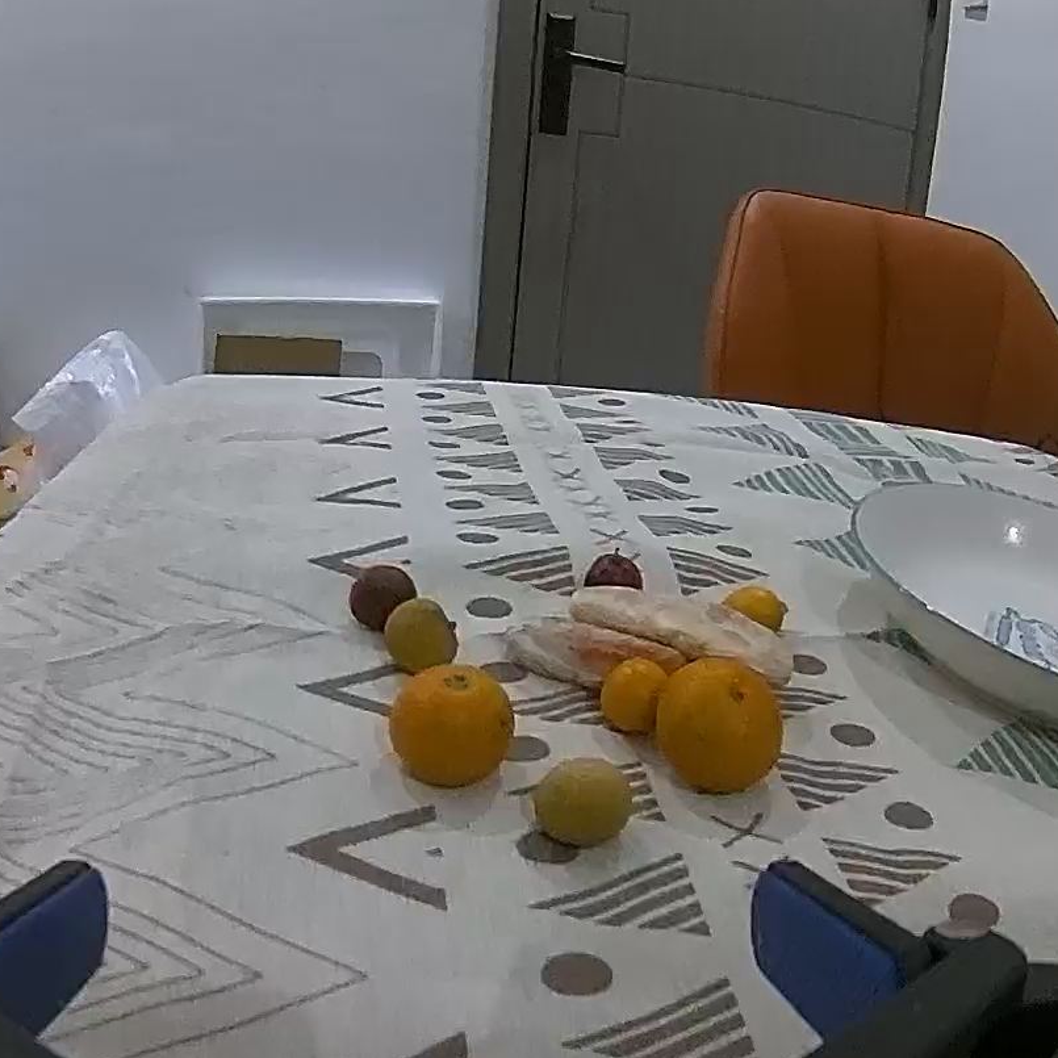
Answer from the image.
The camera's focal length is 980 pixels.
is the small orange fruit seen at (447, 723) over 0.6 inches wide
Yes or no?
yes
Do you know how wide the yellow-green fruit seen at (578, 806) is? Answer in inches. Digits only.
1.2
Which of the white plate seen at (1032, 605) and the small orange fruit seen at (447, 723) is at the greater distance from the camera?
white plate
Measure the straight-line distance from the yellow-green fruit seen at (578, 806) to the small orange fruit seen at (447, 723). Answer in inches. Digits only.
1.9
